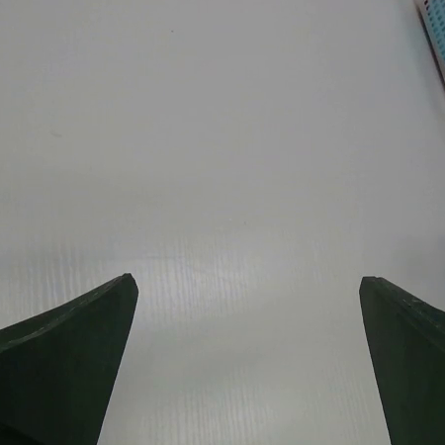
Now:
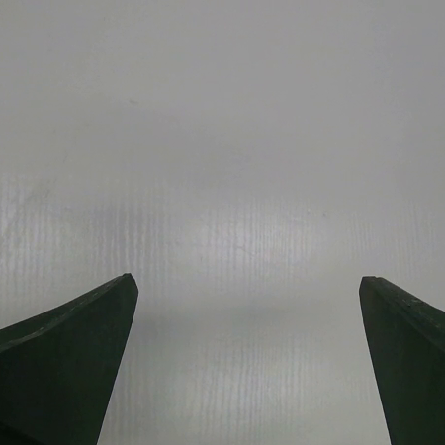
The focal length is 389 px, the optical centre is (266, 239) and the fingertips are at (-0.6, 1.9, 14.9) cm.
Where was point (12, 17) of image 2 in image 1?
out of view
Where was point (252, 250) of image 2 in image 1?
[188, 284]
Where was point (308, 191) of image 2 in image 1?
[234, 222]
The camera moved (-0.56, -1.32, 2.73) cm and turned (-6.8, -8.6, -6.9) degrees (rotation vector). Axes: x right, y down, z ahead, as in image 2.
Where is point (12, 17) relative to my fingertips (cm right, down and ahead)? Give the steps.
Same point in image 1: out of view, so can't triangulate
Estimated depth ~ 21.9 cm
Right of the camera ~ -14.5 cm
Down from the camera ~ -12.7 cm
Offset = (right, down, depth) - fingertips = (-14.5, -12.7, 21.9) - (-0.6, 1.9, 14.9) = (-13.9, -14.6, 7.0) cm
Between the fingers? no
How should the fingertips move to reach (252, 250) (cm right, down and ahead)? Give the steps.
Same point in image 1: (188, 284)
Lens distortion: small
With the camera's turn undone = (188, 284) rotated by (6.8, 8.6, 6.9) degrees = (246, 231)
Parallax in y = 231 - 250 = -19 px
Pixels from centre = 231 - 239 = -8 px
Depth = (focal length * move down - pixels from centre * move ahead) / parallax = (389 * (-1.32) - (-8) * 2.73) / (-19) = (-513.48 - (-21.84)) / (-19) = -491.64 / (-19) = 25.9 cm
Right of the camera = (x - centre x) * depth / focal length = (252 - 266) * 25.9 / 389 = -0.9 cm
Down from the camera = (y - centre y) * depth / focal length = (250 - 239) * 25.9 / 389 = 0.7 cm
Offset = (right, down, depth) - fingertips = (-0.9, 0.7, 25.9) - (-0.6, 1.9, 14.9) = (-0.3, -1.2, 11.0) cm
Between the fingers? no
